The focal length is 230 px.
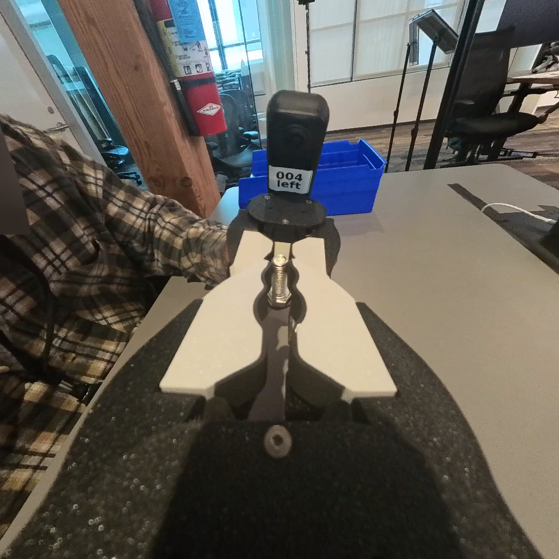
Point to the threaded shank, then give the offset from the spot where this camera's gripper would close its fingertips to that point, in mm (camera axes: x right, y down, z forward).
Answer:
[278,278], offset (-1, 9, -2)

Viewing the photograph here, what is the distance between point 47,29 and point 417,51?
158.10 inches

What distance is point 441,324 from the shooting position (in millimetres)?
281

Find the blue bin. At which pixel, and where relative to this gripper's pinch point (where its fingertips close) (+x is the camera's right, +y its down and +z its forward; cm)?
(348, 181), offset (13.2, -17.9, 30.8)

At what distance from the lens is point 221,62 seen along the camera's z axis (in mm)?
3825

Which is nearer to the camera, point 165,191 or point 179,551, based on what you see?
point 179,551

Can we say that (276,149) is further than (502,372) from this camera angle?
No

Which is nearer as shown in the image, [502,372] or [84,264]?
[502,372]

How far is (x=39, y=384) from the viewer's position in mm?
251

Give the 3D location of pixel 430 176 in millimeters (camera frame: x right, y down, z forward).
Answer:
(396, -269, 614)

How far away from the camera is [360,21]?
3.628 meters

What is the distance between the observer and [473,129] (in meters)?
1.785

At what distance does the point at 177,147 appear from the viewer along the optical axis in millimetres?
676

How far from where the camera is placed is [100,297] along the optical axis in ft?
1.135

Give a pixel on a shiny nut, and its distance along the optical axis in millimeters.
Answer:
(279,297), 151 millimeters

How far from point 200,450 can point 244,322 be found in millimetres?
41

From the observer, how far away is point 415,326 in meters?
0.283

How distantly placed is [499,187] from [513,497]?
601 mm

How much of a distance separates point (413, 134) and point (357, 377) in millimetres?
2166

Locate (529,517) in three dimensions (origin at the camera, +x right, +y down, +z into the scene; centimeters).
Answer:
(17.1, 16.3, 16.1)
